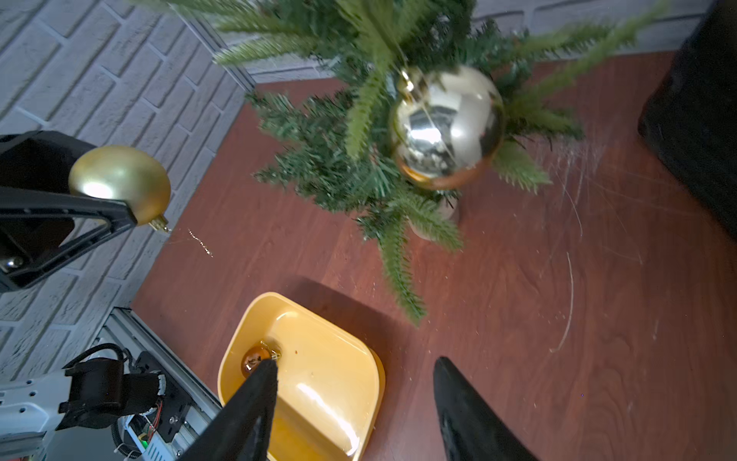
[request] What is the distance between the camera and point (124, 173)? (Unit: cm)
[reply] 18.4 cm or so.
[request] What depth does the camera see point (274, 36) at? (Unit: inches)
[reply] Point (274, 36) sits about 6.0 in away.
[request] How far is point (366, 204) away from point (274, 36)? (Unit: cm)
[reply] roughly 12.5 cm
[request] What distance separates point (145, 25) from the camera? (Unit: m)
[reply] 0.617 m from the camera.
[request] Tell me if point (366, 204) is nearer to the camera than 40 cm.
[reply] yep
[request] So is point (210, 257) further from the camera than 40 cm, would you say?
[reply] yep
